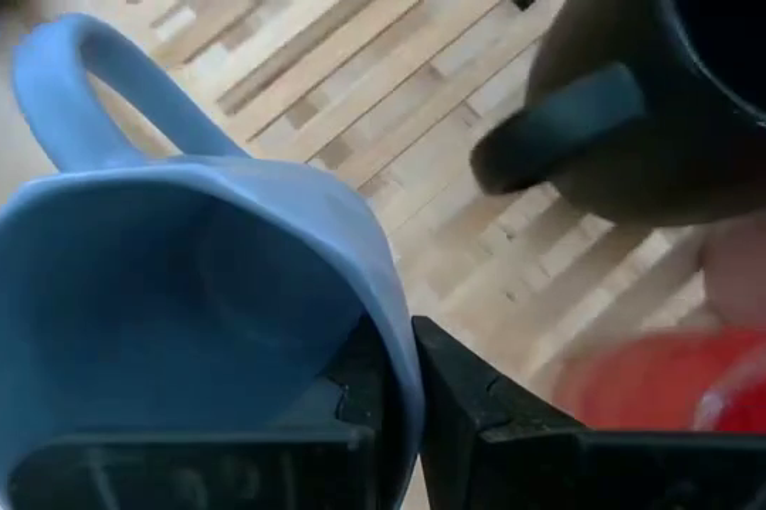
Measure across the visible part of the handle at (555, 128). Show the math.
True size ≈ 2.0 cm
Edges: (540, 103), (572, 155)
Apparent size = √((572 - 540)² + (155 - 103)²) = 61 px
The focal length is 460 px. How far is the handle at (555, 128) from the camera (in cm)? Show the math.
Depth = focal length × true size / apparent size = 460 × 2.0 / 61 = 15.1 cm
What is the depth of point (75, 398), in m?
0.110
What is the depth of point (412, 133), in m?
0.367
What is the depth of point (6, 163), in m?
0.412
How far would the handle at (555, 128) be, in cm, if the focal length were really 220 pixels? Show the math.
Depth = focal length × true size / apparent size = 220 × 2.0 / 61 = 7.2 cm
